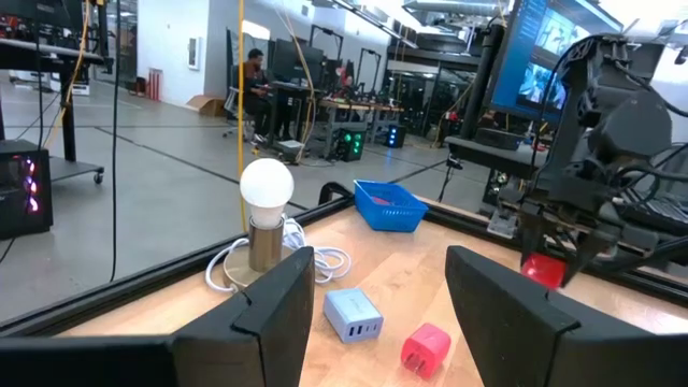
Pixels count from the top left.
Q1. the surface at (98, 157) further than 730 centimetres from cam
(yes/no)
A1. No.

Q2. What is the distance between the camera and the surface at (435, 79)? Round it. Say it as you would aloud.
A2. Five hundred nineteen centimetres.

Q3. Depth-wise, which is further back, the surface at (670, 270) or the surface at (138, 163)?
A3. The surface at (138, 163).

